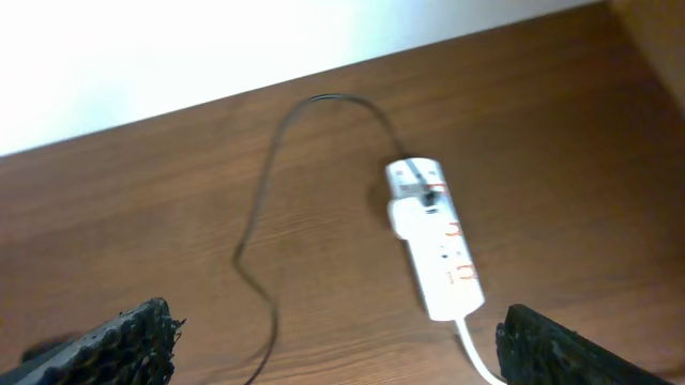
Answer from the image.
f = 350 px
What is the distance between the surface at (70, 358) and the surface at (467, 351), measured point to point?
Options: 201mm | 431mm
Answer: 431mm
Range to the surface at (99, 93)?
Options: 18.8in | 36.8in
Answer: 18.8in
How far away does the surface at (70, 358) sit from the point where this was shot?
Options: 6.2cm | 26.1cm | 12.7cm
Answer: 6.2cm
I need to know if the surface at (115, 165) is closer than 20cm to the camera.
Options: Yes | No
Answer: No
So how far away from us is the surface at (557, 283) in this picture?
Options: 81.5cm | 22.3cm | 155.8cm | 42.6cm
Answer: 42.6cm
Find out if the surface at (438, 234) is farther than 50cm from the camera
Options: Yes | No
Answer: No
